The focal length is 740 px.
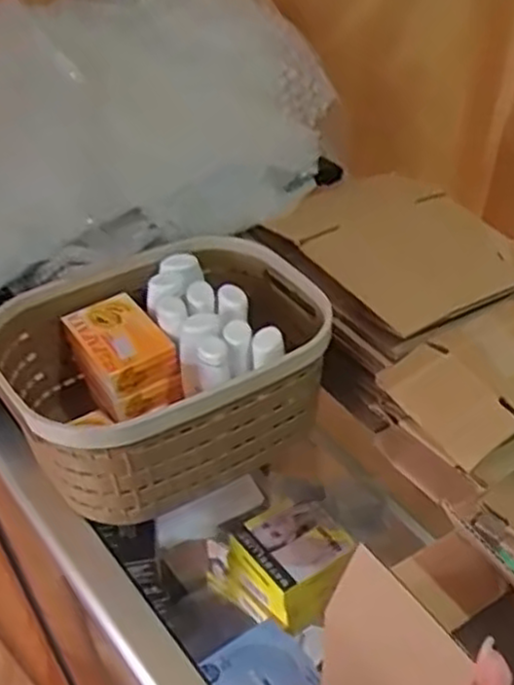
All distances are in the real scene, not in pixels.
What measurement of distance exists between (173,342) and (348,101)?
47.3 centimetres

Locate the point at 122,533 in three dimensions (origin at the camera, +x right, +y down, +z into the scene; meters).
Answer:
(-0.106, 0.154, 0.585)

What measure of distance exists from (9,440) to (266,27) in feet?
1.30

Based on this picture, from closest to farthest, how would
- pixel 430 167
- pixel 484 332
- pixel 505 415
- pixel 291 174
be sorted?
1. pixel 505 415
2. pixel 484 332
3. pixel 291 174
4. pixel 430 167

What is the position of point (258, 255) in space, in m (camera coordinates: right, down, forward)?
(0.004, -0.059, 0.569)

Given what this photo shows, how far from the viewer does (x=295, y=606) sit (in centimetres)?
62.2

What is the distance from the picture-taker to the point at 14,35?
599 millimetres

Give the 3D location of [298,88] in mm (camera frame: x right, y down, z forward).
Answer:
(40, -210, 690)

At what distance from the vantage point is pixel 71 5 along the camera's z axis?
0.63 metres

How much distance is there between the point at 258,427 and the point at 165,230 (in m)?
0.16

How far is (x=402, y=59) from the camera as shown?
0.87 meters

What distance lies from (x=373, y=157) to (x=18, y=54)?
477 mm

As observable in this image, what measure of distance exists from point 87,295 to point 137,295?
0.04 meters

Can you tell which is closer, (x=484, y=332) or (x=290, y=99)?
(x=484, y=332)

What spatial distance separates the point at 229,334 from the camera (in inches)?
19.70

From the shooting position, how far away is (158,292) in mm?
535

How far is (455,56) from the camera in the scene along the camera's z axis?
35.15 inches

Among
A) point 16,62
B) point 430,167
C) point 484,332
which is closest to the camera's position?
point 484,332

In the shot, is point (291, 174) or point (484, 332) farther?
point (291, 174)

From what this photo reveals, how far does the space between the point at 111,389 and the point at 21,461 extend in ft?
0.52

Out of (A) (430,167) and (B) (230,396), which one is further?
(A) (430,167)

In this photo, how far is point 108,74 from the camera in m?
0.67

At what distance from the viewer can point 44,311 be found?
0.54 meters
